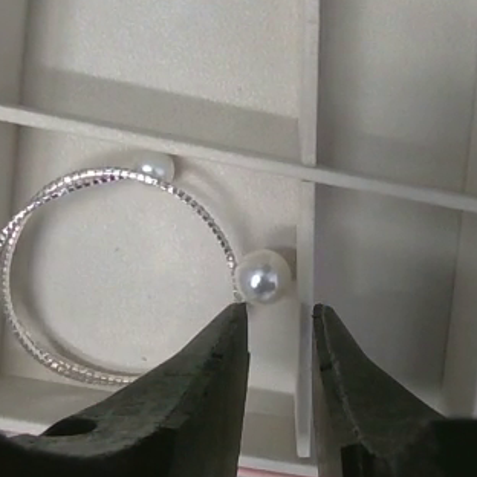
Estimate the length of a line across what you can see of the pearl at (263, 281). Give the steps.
Physical span ≈ 1.5 cm
Opposite edges: (263, 249), (263, 303)
Span in pixels = 303 - 249 = 54 px
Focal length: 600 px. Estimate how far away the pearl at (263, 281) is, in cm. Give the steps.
Depth = focal length * physical span / span in pixels = 600 * 1.5 / 54 = 16.7 cm
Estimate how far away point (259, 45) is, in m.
0.164
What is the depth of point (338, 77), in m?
0.168
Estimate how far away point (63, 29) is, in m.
0.161
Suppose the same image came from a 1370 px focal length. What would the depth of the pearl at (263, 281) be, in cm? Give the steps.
Depth = focal length * physical span / span in pixels = 1370 * 1.5 / 54 = 38.1 cm
